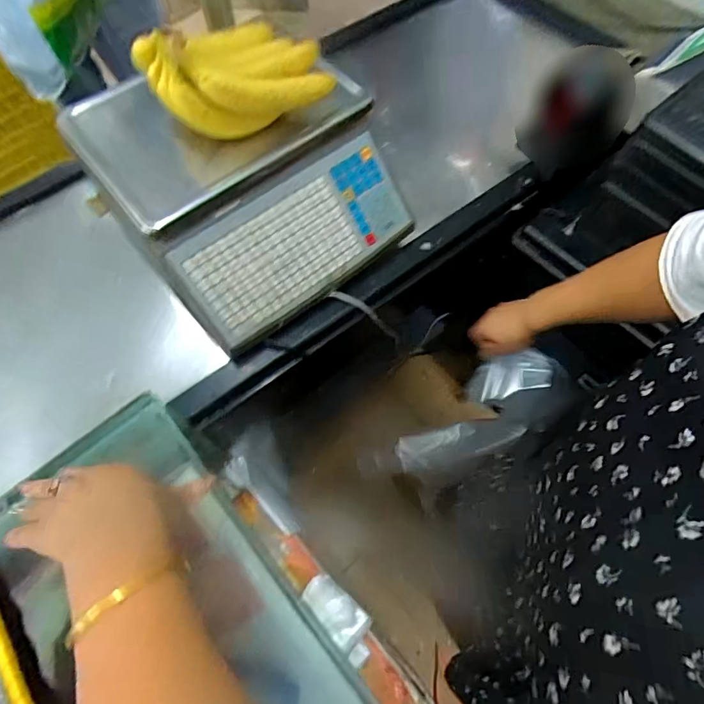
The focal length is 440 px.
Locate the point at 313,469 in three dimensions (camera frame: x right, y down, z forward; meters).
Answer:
(-0.114, 0.344, 1.301)

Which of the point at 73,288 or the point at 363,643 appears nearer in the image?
the point at 363,643

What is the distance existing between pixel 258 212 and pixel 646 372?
0.44m

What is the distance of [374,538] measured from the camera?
126.0cm

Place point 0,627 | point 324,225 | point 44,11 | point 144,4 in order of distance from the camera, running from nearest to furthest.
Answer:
point 0,627
point 324,225
point 44,11
point 144,4

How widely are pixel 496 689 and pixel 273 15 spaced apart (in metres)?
2.90

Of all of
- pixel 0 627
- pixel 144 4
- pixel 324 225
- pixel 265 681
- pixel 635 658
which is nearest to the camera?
pixel 635 658

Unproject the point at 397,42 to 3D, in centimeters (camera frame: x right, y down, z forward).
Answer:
(10.2, -69.1, 98.8)

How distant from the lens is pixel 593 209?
0.63 metres

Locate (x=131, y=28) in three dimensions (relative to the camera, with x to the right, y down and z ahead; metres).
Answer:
(-0.525, -0.772, 1.056)

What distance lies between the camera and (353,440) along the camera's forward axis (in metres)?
1.34

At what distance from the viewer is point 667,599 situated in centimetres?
17.5

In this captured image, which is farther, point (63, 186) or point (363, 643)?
point (63, 186)

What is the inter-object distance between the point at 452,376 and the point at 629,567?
119.2cm

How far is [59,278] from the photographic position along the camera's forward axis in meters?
0.71

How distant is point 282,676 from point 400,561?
2.713ft

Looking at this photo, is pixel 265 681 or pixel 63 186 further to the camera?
pixel 63 186

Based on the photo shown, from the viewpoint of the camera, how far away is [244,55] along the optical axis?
1.687 feet

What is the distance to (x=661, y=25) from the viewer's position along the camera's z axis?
2.670 feet

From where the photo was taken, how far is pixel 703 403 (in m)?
0.20

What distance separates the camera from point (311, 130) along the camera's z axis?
0.54 m

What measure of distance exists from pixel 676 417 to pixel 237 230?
46.8cm

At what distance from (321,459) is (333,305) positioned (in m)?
0.81
